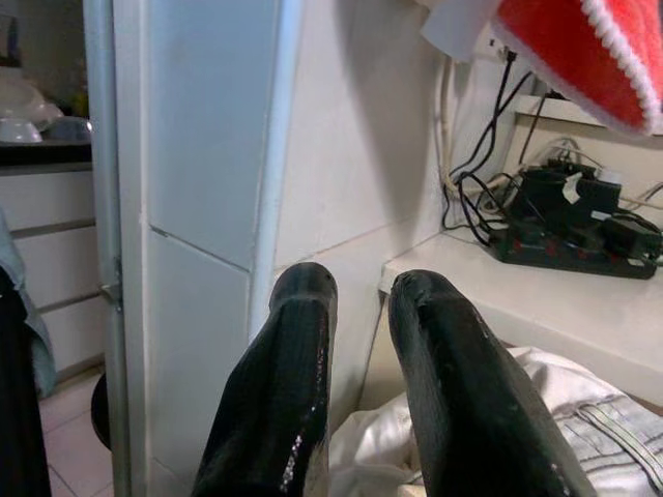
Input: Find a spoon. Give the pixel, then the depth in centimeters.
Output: This photo doesn't show any spoon.
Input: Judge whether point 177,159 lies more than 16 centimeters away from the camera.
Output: Yes
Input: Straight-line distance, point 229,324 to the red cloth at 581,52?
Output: Roughly 30.9 centimeters
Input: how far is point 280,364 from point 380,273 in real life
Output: Roughly 43.0 centimeters
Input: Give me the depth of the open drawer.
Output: I don't see any open drawer in this image.
